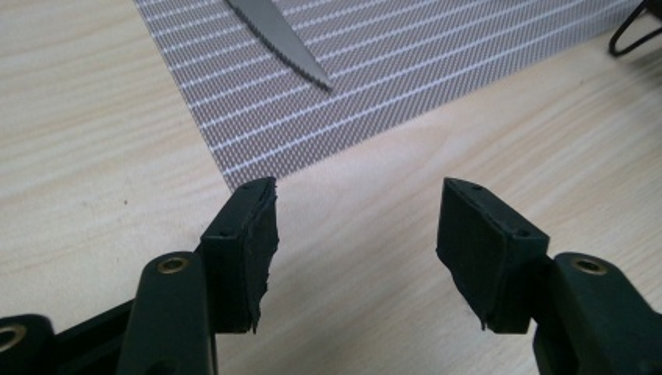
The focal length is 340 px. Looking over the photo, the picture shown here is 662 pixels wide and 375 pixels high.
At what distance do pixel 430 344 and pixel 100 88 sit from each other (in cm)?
17.0

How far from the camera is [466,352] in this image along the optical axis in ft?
0.361

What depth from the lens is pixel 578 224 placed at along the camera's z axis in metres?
0.134

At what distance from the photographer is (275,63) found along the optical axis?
0.162 metres

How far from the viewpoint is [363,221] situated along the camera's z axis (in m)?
0.129

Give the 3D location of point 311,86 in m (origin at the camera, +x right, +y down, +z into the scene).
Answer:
(-0.009, -0.047, 0.157)

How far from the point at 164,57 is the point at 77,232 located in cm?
8.8

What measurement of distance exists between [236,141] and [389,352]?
9.8cm

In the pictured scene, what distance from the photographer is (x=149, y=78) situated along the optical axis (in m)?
0.154

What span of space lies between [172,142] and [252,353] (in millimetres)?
88

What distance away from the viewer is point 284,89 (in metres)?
0.155

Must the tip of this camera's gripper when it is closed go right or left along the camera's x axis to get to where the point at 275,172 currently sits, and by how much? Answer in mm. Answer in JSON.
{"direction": "left", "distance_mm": 32}

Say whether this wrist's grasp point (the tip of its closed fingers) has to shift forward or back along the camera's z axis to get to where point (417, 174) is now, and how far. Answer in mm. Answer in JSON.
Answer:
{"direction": "forward", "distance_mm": 26}

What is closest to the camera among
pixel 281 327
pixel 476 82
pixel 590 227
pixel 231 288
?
pixel 231 288

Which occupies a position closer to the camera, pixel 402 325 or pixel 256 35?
pixel 402 325

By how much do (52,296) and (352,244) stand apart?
0.101m

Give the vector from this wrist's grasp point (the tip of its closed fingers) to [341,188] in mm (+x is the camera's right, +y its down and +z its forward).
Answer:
(-6, -7, 21)

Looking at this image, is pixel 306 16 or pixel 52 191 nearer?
pixel 52 191

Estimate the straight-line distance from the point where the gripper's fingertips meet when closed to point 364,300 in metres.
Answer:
0.031

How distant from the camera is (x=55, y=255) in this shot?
4.58 inches

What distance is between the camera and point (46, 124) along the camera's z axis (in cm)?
14.0

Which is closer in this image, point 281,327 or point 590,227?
point 281,327

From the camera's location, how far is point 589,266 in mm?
65

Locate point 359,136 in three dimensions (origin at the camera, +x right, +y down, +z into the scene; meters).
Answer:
(0.012, -0.022, 0.146)

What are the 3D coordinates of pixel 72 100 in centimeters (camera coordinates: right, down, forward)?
(-11.2, -3.8, 14.6)

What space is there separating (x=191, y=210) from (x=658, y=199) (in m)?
0.190

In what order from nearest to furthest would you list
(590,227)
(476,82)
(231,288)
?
(231,288)
(590,227)
(476,82)
